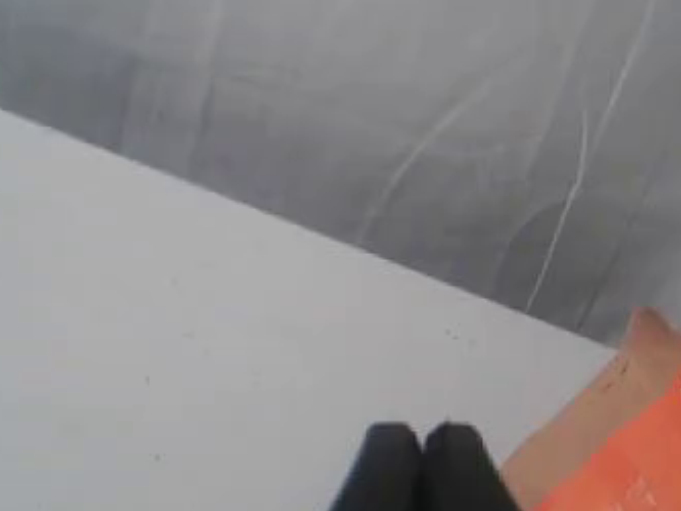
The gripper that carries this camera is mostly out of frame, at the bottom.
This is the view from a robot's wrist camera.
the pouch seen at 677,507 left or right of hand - Right
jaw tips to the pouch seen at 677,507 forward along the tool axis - 17.3 cm
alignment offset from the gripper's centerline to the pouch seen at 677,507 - Right by 8.5 cm, down by 12.7 cm
